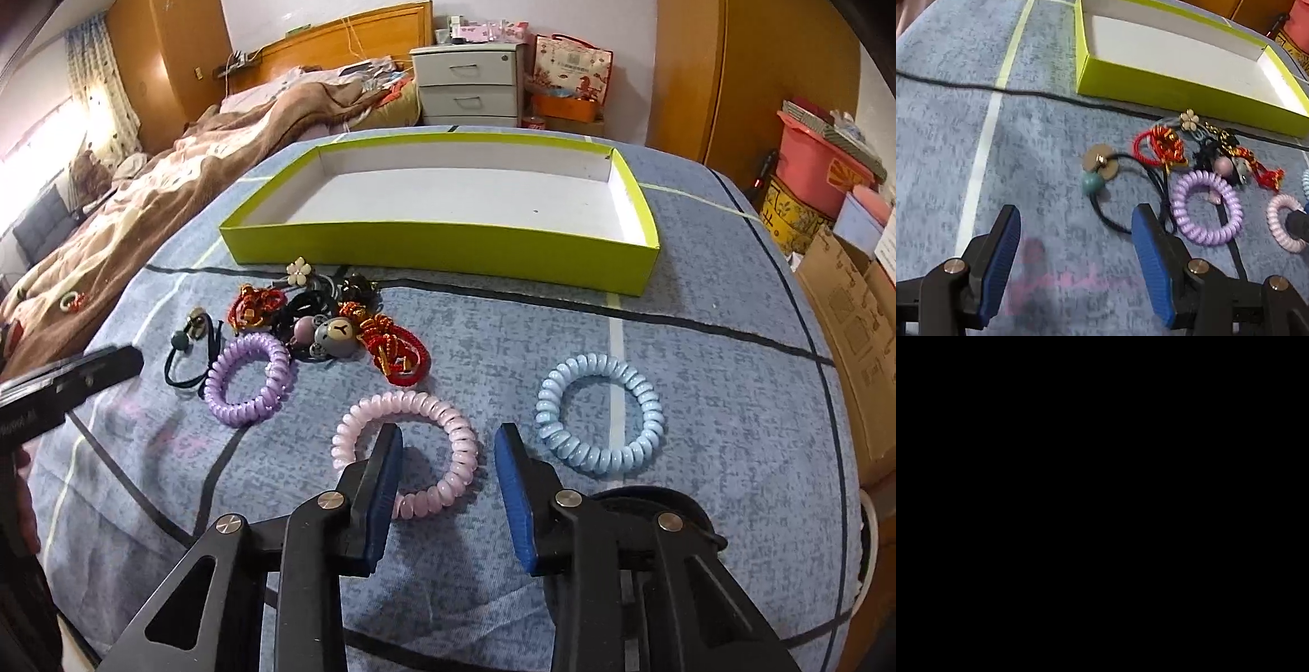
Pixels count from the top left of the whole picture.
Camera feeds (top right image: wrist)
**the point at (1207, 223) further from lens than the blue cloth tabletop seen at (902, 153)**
Yes

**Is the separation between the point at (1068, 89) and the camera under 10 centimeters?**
No

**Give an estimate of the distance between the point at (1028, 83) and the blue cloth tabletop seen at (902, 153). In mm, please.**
Approximately 102 millimeters.

